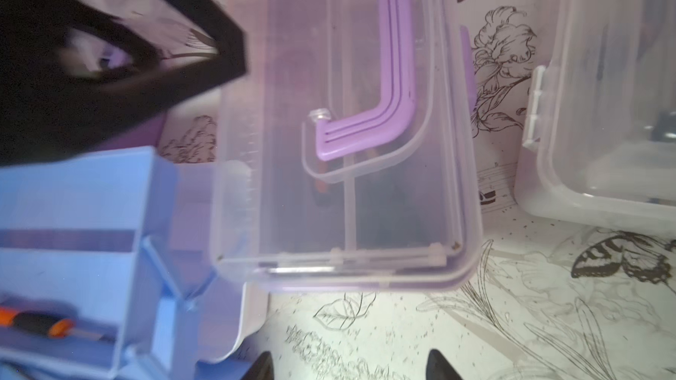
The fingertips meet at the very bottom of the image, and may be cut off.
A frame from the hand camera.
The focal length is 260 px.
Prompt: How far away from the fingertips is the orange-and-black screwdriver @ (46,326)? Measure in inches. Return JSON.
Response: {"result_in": 8.5}

